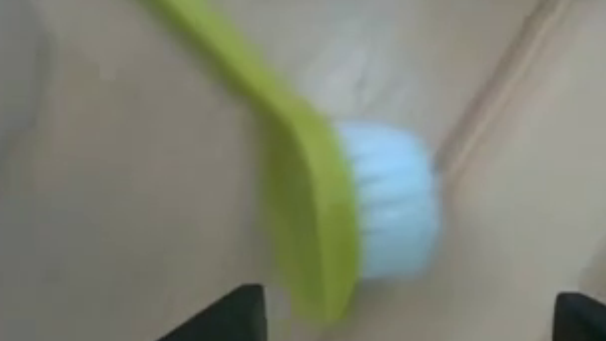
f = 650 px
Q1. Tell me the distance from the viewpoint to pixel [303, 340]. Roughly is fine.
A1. 162 millimeters.

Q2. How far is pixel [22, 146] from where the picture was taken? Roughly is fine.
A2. 147 millimeters.

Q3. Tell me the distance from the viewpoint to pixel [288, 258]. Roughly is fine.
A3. 159 millimeters.

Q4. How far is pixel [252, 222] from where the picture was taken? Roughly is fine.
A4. 157 millimeters.

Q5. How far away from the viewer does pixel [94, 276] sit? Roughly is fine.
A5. 152 millimeters.

